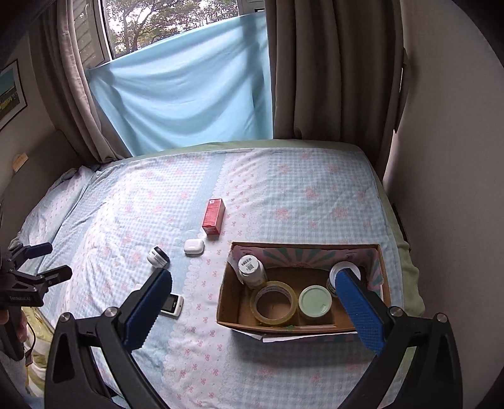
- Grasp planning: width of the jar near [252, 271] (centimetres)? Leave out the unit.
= 4.7
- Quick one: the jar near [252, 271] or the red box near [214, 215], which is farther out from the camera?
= red box
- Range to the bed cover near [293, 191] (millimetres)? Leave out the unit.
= 600
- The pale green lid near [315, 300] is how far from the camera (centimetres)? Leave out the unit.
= 34.7
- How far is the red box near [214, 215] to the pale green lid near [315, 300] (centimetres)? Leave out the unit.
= 34.8
